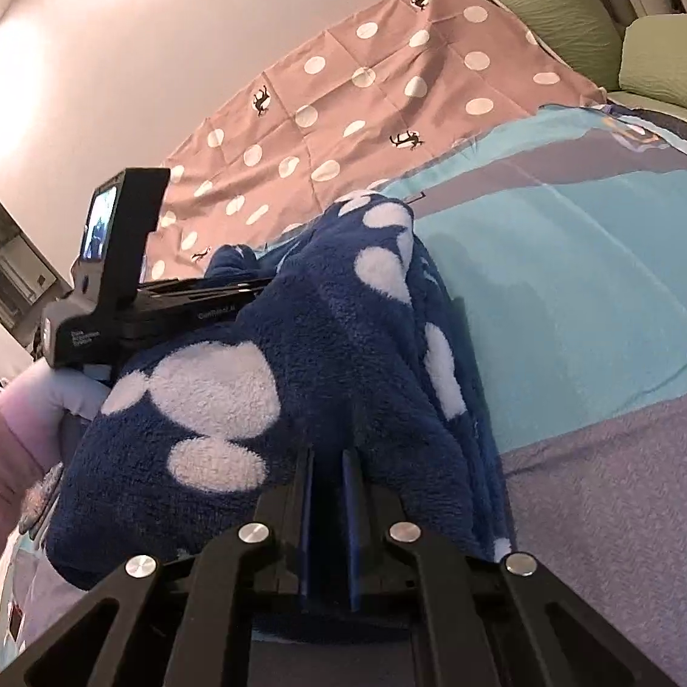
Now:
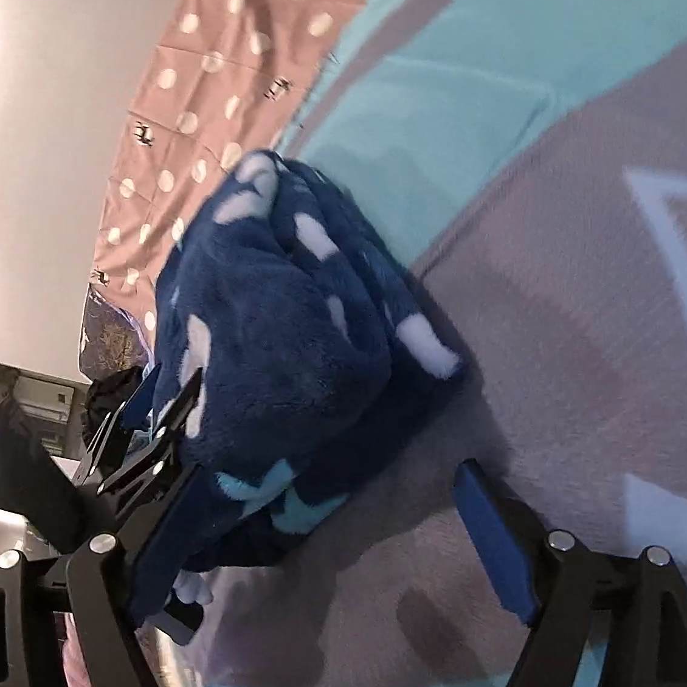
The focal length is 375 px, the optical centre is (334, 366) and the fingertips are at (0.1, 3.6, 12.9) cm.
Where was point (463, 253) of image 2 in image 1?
[566, 479]
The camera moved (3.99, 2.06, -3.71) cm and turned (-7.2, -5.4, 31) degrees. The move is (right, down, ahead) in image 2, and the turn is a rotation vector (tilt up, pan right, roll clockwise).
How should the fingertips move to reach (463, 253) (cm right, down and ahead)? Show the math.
Match in image 1: (566, 479)
Lens distortion: too large to triangulate
Estimated depth ≈ 13.0 cm
Right of the camera ≈ 4.8 cm
Down from the camera ≈ -4.3 cm
Offset = (right, down, depth) - fingertips = (4.8, -4.3, 13.0) - (0.1, 3.6, 12.9) = (4.7, -7.9, 0.1) cm
Between the fingers? no
